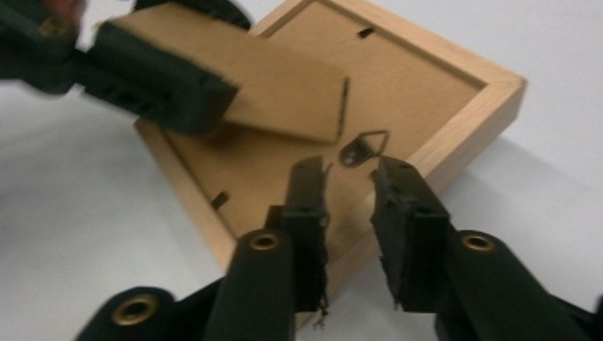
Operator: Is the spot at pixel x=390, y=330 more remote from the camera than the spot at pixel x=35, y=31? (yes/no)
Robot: Yes.
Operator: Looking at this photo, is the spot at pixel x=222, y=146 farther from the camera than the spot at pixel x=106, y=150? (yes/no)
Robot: No.
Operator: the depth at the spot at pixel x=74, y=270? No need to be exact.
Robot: 16 centimeters.
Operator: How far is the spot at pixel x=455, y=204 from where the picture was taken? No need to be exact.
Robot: 15 centimeters.
